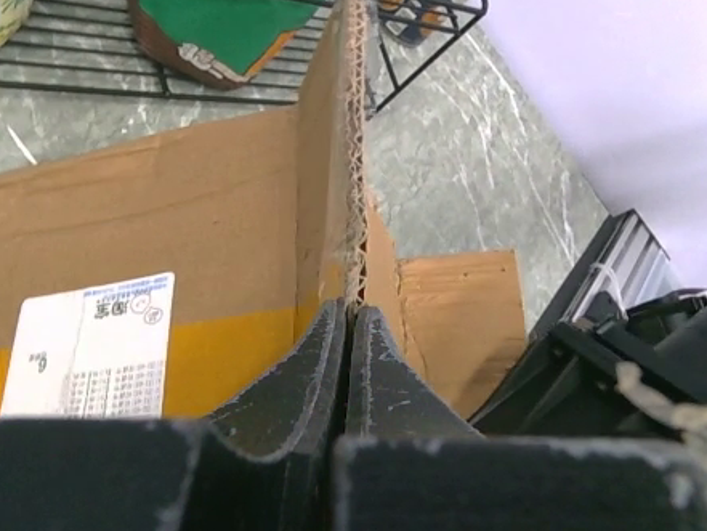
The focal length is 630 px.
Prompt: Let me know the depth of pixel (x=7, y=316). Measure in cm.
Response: 26.6 centimetres

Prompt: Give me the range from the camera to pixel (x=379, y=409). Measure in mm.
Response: 86 millimetres

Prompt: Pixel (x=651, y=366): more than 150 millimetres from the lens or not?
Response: yes

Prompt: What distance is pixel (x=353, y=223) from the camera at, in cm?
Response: 15.8 centimetres

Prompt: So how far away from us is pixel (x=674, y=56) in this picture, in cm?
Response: 73.6 centimetres

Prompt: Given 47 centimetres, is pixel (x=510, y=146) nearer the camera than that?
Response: no

